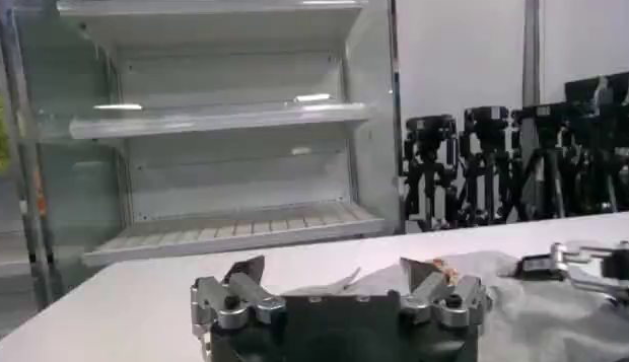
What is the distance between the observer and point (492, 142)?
129.2 centimetres

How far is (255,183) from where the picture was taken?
1.383 metres

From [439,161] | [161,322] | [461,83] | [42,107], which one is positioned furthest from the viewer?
[461,83]

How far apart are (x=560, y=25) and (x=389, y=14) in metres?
1.495

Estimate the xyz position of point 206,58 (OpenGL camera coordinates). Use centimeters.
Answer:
(-43.1, 48.9, -133.1)

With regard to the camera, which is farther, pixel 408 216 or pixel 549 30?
pixel 549 30

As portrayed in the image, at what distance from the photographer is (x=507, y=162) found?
1403mm

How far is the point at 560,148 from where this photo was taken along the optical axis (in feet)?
4.362

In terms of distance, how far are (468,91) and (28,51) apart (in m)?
1.805

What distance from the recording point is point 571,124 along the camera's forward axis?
1.363 metres

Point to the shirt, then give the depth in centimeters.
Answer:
(535, 301), 38.4 centimeters

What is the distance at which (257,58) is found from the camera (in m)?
1.370

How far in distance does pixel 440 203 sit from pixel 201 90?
1.018 metres

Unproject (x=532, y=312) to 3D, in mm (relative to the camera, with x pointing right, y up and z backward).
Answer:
(238, -144, -364)

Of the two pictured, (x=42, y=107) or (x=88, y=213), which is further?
(x=88, y=213)

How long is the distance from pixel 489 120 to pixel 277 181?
866 millimetres

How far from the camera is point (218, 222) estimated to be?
119.6cm

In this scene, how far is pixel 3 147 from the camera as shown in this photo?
88.4 cm
